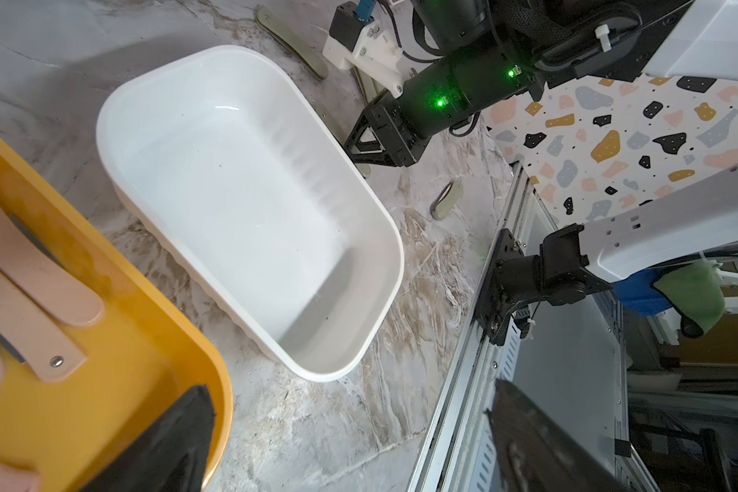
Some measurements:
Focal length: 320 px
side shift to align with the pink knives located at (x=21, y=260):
19.5 centimeters left
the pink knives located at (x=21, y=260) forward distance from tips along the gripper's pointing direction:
9.7 centimeters
